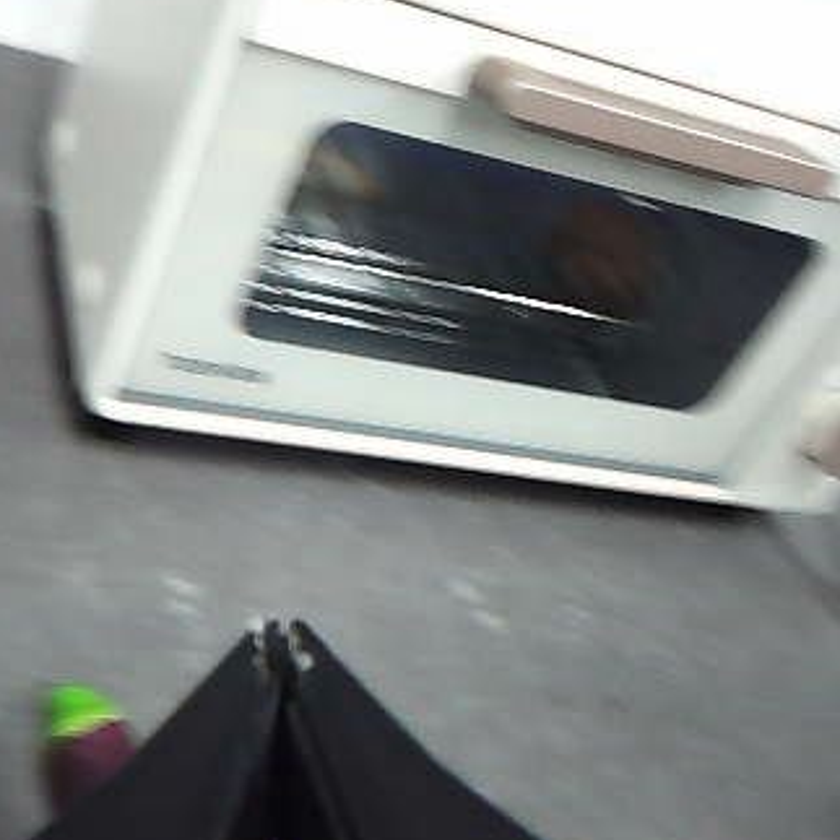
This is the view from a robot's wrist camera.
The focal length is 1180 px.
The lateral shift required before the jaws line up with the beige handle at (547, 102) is 80 mm to the right.
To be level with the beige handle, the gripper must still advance 263 mm.
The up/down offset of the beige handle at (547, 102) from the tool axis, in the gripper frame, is 37 mm up.
